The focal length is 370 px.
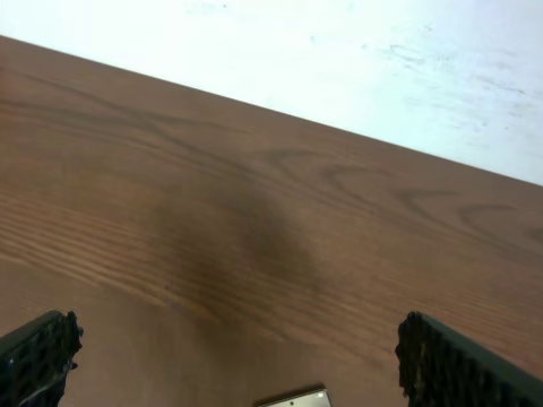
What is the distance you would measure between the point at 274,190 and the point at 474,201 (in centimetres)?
31.1

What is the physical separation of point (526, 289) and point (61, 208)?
1.995ft

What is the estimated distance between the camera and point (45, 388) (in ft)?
0.273

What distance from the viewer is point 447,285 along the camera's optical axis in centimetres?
48.7

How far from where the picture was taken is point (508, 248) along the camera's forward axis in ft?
1.787

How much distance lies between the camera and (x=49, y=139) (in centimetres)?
48.5

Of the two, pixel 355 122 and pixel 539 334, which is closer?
pixel 539 334

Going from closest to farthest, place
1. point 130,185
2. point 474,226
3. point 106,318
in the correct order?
point 106,318, point 130,185, point 474,226

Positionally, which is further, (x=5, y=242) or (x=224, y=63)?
(x=224, y=63)

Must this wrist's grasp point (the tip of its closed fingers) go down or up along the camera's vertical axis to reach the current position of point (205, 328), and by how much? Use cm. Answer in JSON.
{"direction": "down", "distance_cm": 10.1}

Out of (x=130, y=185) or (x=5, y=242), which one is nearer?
(x=5, y=242)

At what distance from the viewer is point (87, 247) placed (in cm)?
41.1

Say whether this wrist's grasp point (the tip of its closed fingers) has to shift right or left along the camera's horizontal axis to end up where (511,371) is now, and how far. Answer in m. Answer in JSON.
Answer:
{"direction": "right", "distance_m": 0.053}

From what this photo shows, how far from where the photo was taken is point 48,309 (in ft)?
1.195

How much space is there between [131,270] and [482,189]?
1.759 feet

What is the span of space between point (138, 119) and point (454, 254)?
0.489 meters

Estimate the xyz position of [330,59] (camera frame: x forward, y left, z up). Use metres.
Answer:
(0.524, -0.082, 0.203)

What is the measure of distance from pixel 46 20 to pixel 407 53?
544mm

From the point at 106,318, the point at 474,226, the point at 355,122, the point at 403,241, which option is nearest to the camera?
the point at 106,318

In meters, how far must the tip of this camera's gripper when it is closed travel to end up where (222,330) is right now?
0.319

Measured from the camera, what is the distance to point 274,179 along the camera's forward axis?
527 millimetres

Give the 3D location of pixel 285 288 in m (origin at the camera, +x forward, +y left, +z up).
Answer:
(0.437, -0.015, -0.101)

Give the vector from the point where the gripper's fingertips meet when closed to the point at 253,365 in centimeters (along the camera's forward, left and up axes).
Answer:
(28.6, 1.0, -13.5)

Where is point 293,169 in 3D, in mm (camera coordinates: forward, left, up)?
(546, -31, 51)

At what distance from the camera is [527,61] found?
483 millimetres

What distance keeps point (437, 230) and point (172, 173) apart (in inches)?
14.88

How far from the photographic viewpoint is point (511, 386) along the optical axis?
6.6 centimetres
